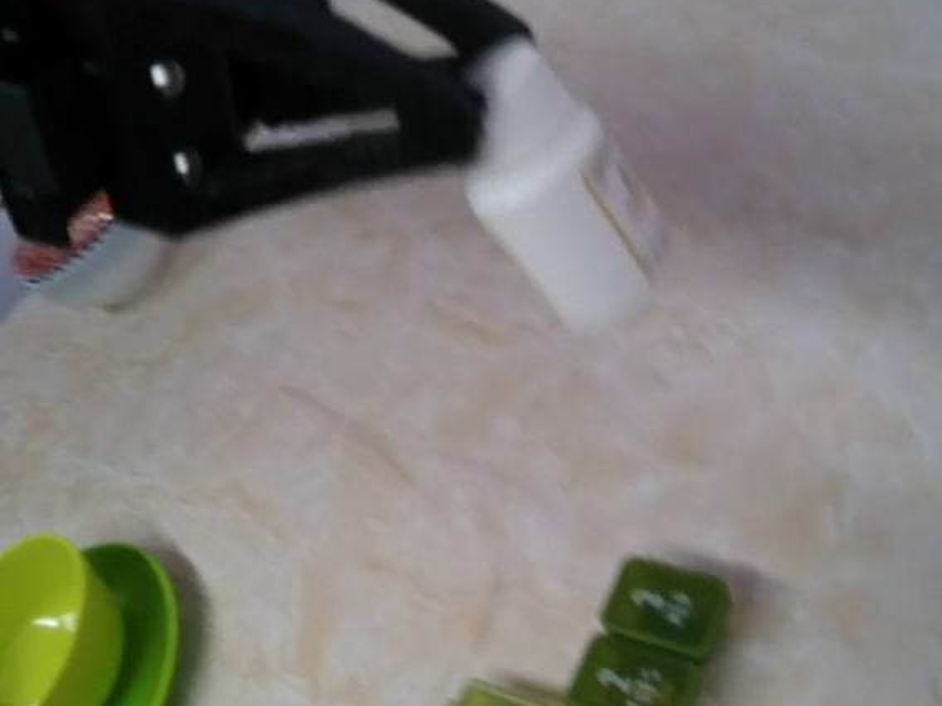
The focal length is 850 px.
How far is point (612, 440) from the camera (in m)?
0.358
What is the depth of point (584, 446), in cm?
36.2
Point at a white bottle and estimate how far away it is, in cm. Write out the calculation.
Position in the image: (558, 196)
Edges: (494, 236), (609, 144)
Size in the image = √((609 − 494)² + (236 − 144)²) = 147 px
Physical size ≈ 3.2 cm
Distance = focal length × physical size / size in the image = 850 × 3.2 / 147 = 18.5 cm
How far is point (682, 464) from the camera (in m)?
0.337
